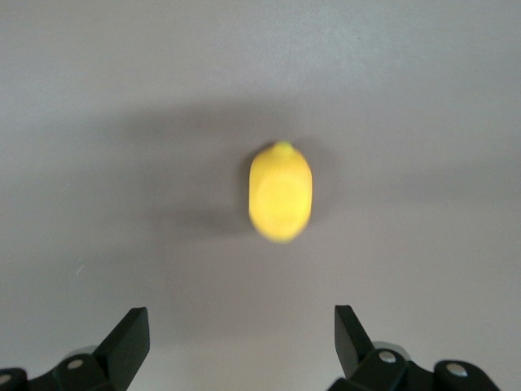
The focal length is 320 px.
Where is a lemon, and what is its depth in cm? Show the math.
Location: (281, 181)
Endpoints: (249, 191), (312, 191)
Apparent size = 312 - 249 = 63 px
True size: about 5.5 cm
Depth = focal length * true size / apparent size = 320 * 5.5 / 63 = 27.9 cm
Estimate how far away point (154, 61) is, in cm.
28.4
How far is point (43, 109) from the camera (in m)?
0.300
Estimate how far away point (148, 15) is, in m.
0.271
